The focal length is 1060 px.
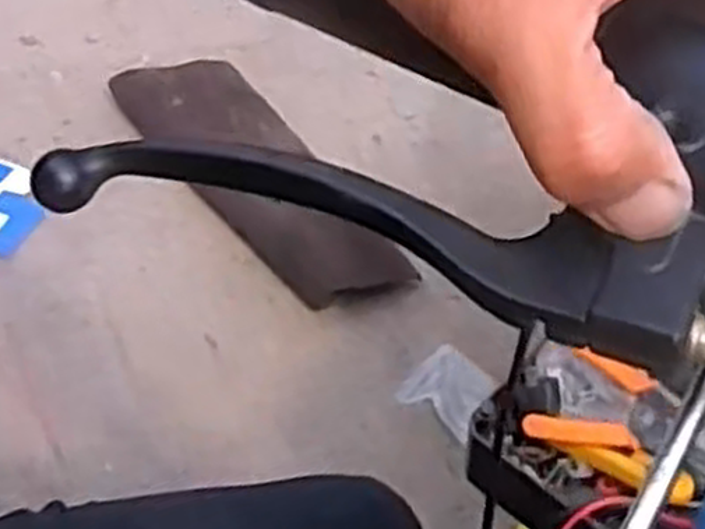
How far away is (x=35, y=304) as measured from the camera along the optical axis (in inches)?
53.35

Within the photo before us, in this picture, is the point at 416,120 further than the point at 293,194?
Yes

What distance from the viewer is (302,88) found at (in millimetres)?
1654

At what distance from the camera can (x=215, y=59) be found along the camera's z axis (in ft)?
5.489

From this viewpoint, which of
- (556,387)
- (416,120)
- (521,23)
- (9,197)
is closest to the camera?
(521,23)

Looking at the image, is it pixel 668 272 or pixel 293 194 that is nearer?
pixel 668 272

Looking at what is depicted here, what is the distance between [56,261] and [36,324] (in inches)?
3.69

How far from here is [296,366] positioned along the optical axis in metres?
1.359

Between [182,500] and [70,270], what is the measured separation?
0.748 metres

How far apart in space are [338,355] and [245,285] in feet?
0.525

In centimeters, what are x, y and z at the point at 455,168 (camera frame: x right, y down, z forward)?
(15.3, -14.3, 155.7)

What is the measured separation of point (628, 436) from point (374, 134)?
0.863 m

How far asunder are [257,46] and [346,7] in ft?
4.619

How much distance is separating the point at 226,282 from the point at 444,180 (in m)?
0.362

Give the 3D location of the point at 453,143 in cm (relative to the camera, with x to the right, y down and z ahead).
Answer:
(15.1, -18.3, 157.9)

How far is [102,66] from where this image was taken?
1.618m

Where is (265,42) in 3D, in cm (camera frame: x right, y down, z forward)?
(-13.8, -35.5, 167.8)

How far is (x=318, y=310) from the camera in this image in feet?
4.606

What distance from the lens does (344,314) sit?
1397 mm

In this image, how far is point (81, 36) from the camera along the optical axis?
1.658 m

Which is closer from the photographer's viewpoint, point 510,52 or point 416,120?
point 510,52

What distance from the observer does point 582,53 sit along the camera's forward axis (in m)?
0.210

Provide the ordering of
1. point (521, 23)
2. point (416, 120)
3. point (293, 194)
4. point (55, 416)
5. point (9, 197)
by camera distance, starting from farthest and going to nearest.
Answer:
point (416, 120) > point (9, 197) > point (55, 416) > point (293, 194) > point (521, 23)
